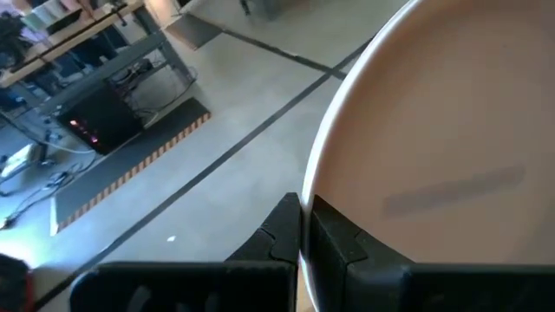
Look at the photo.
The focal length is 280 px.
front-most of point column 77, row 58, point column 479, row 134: point column 479, row 134
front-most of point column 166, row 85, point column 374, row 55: point column 374, row 55
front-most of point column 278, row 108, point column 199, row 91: point column 278, row 108
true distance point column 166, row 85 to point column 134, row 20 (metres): 0.67
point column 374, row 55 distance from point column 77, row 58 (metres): 3.09
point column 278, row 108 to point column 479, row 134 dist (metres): 2.09
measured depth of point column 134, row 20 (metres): 2.61
